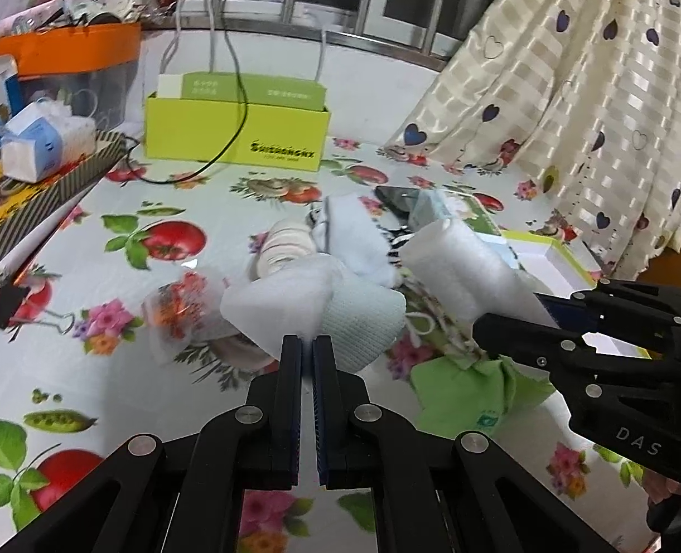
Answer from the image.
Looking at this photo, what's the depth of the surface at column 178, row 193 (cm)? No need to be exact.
Estimated at 37 cm.

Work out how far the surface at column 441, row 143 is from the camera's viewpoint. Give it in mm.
Estimated at 657 mm.

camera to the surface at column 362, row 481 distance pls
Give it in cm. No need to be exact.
It's about 7 cm away.

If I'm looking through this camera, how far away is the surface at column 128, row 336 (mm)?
It's roughly 214 mm from the lens.

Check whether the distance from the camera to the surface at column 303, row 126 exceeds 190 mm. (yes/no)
Yes

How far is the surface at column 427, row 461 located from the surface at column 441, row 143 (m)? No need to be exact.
0.69 m or so.

